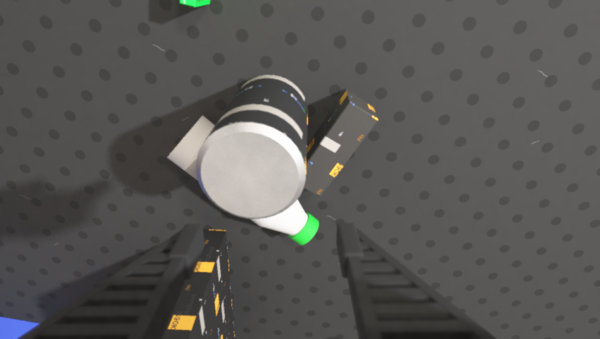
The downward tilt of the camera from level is 62 deg.
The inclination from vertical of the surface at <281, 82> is 0 deg.
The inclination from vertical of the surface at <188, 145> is 70 deg.
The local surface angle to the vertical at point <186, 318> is 0 deg.
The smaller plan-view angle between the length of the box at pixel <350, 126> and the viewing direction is 28 deg.
